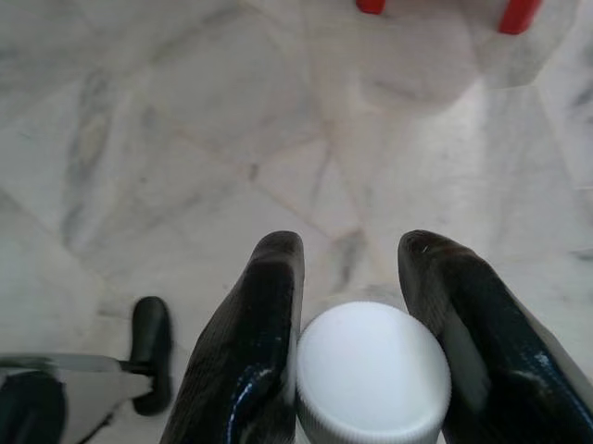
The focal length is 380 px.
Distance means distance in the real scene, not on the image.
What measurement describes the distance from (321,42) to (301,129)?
0.237 metres

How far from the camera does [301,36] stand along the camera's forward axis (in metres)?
0.849

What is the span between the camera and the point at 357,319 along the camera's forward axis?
0.230ft

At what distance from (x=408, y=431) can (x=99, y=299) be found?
75.0cm

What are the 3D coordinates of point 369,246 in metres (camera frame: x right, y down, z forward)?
(0.130, 0.054, 0.673)

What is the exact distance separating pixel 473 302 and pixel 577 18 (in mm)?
1021

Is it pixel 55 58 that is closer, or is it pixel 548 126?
pixel 548 126

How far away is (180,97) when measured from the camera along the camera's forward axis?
822 millimetres

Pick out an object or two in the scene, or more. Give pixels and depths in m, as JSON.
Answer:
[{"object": "round white ribbed cap", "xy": [372, 375], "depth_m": 0.062}]

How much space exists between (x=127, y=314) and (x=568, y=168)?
33.79 inches

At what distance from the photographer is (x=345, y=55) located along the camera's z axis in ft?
2.728

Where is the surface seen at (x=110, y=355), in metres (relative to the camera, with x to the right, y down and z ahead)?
(-0.333, 0.250, 0.666)

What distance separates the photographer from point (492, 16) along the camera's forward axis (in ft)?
2.712

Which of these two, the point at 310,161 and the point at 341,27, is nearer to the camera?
the point at 310,161

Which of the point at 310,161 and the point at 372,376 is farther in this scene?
the point at 310,161

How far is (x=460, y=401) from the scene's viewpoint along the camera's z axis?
6.2 centimetres

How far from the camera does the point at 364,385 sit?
0.200 feet

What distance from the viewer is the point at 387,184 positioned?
0.703 m
